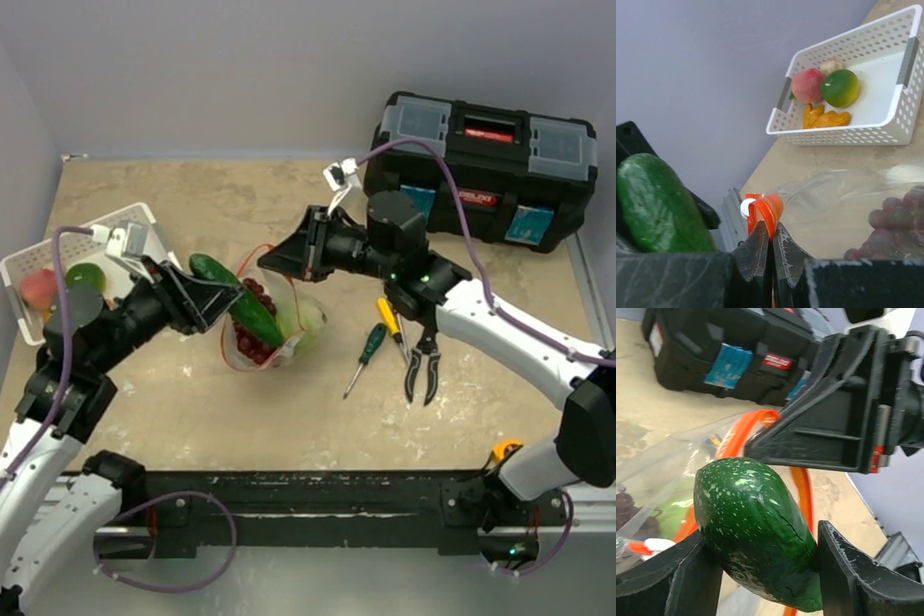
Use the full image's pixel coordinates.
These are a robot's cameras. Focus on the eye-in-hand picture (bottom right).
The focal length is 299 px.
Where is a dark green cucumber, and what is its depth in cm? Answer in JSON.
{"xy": [756, 521], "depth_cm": 10.0}
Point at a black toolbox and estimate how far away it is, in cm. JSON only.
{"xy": [718, 349], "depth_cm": 50.7}
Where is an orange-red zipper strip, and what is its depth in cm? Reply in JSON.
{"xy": [735, 434], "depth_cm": 18.1}
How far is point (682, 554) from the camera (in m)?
0.095
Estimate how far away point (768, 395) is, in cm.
70.5
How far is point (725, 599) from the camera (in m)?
0.438
